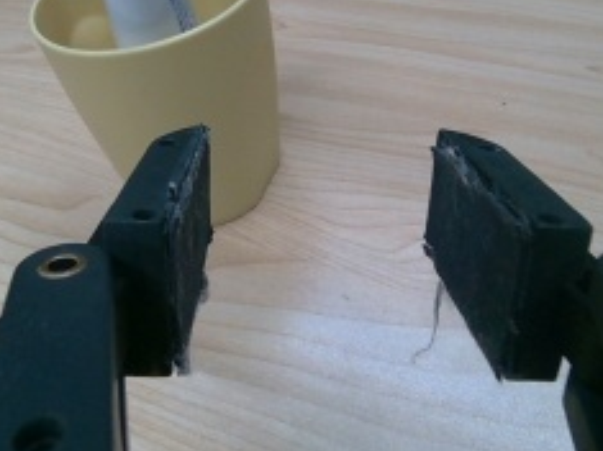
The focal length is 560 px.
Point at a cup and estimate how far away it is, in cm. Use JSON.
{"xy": [191, 80], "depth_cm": 18.5}
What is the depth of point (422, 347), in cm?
19.7
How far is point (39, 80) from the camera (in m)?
0.352
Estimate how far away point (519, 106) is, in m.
0.273
